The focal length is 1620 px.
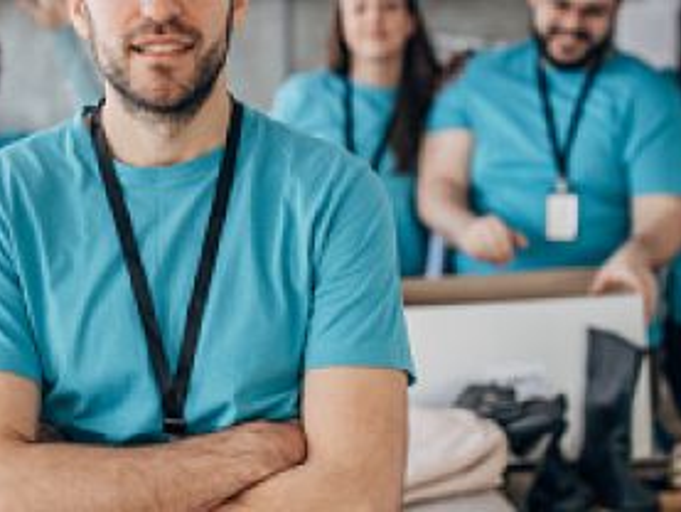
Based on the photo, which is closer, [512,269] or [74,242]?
[74,242]

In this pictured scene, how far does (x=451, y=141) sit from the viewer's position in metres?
3.52

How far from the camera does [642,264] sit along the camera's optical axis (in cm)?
297

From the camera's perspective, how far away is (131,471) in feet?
5.55

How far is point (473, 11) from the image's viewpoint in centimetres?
582

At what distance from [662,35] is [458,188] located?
101 inches

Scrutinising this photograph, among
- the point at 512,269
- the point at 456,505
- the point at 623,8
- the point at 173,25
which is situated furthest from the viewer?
the point at 623,8

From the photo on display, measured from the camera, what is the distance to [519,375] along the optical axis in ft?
8.77

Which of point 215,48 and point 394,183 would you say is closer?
point 215,48

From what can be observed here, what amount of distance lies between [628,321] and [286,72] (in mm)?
3215

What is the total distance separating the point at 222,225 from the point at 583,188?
1.74 metres

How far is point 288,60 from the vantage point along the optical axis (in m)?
5.80

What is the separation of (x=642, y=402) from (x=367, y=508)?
3.64 ft

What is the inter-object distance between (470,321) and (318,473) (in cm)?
96

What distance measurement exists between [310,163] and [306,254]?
0.34ft

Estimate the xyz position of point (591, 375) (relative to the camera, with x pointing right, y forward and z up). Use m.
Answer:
(0.41, 2.69, -0.19)

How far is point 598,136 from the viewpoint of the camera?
132 inches

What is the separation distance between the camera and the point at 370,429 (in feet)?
5.73

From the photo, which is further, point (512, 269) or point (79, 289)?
point (512, 269)

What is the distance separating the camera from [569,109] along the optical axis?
3.37 m

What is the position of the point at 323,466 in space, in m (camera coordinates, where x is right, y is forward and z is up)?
(-0.02, 1.74, -0.22)

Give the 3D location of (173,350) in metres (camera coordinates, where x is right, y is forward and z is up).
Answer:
(-0.18, 1.73, -0.10)

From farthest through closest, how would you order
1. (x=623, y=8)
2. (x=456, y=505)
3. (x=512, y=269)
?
(x=623, y=8) → (x=512, y=269) → (x=456, y=505)
